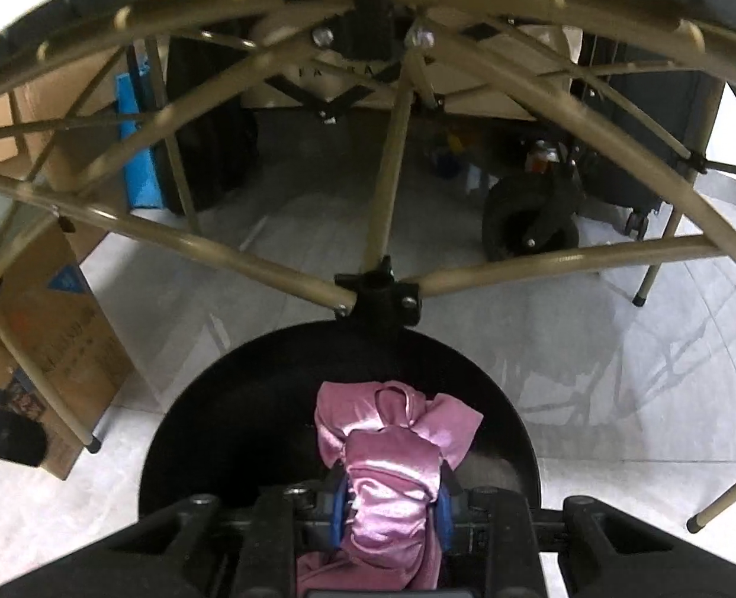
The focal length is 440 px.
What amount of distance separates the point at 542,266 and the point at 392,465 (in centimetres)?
14.6

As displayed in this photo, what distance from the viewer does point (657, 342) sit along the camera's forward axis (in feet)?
2.033

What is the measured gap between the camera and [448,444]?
0.452ft

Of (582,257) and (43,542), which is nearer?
(582,257)

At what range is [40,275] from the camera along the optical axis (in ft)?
1.368

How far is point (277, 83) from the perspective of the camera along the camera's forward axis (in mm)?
667

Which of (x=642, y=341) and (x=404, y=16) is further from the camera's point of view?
(x=642, y=341)

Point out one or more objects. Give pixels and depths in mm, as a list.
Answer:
- pink satin scrunchie (391, 448): 124 mm

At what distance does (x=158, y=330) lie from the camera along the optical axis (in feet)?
2.205

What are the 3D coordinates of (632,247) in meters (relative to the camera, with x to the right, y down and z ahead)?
(0.136, -0.032, 0.199)

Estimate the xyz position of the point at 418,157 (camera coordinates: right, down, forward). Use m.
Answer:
(0.126, -0.371, 1.104)

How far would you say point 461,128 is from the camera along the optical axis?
108.5 centimetres

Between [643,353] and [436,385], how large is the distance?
514 millimetres

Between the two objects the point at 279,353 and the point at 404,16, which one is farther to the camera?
the point at 279,353

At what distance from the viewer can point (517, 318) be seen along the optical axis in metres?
0.663

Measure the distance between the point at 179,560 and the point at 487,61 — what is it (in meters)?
0.171

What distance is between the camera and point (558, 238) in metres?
0.667

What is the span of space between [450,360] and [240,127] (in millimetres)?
619
